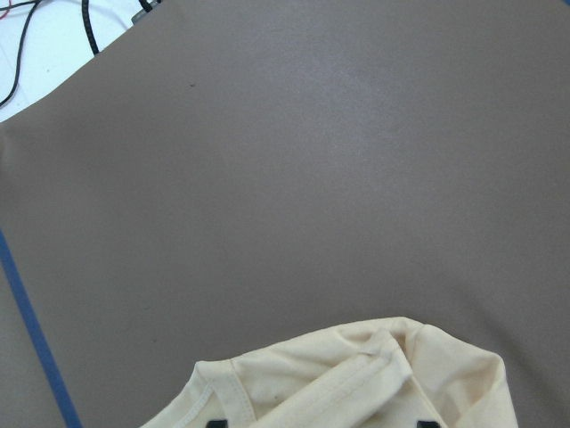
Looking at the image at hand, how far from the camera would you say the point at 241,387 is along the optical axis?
0.237 meters

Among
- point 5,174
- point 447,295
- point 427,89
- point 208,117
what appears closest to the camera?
point 447,295

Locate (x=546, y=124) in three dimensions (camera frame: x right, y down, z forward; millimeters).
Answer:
(146, -50, 231)

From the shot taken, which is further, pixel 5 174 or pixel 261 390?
pixel 5 174

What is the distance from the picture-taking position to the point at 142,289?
10.58 inches

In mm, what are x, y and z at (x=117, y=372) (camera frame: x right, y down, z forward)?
(-107, 101, 260)

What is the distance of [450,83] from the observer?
250mm

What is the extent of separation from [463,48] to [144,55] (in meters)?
0.225

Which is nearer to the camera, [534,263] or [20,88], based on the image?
[534,263]

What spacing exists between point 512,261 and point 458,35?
0.142 meters

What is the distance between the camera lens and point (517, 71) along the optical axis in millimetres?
241

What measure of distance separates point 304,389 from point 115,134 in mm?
219

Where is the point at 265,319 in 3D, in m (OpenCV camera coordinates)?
(-0.012, 0.063, 0.244)

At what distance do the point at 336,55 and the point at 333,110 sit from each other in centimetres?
3.9

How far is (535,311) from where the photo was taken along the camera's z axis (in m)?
0.212

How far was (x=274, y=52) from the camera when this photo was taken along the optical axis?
28.5 centimetres

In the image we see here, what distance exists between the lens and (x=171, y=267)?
0.877 ft

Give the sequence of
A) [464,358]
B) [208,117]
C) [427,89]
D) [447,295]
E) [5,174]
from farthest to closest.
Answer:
[5,174]
[208,117]
[427,89]
[447,295]
[464,358]

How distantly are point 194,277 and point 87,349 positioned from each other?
87mm

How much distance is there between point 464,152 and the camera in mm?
239

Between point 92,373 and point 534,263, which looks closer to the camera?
point 534,263

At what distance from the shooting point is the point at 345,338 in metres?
0.225

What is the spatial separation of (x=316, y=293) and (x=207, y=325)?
7.0 cm
